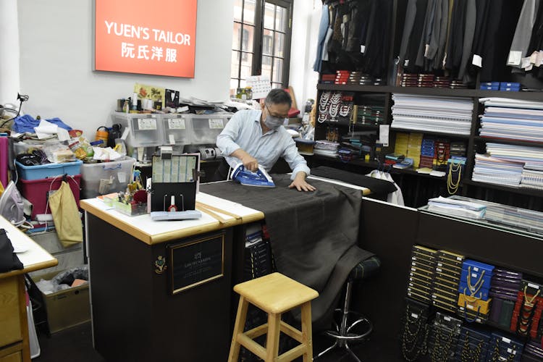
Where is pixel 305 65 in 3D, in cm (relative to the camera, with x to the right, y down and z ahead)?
(48, -161, 623)

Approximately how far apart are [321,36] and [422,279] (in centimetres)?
296

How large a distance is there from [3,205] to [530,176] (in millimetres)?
3651

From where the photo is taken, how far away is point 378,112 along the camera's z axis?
4.25 m

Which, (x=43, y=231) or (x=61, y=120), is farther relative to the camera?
(x=61, y=120)

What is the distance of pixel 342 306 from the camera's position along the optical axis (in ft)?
9.05

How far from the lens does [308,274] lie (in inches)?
93.1

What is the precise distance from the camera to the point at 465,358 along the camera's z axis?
2342 mm

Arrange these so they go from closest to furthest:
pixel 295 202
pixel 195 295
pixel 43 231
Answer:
pixel 195 295
pixel 295 202
pixel 43 231

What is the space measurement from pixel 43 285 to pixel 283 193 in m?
1.57

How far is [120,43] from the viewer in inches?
158

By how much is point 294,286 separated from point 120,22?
10.2 feet

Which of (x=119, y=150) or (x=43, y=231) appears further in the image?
(x=119, y=150)

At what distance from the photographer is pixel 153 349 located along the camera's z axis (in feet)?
6.30

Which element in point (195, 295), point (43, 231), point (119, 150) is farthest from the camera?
point (119, 150)

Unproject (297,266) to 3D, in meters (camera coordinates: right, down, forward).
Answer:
(0.14, 0.45, 2.35)

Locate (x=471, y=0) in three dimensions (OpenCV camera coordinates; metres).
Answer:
(1.60, -1.44, 3.56)

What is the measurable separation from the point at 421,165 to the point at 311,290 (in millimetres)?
2599

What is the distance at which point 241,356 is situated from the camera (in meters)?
2.29

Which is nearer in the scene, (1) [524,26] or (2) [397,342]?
(2) [397,342]

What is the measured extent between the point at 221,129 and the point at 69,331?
7.62 feet

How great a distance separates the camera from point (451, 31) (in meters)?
3.67

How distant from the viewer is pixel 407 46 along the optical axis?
3.98 meters
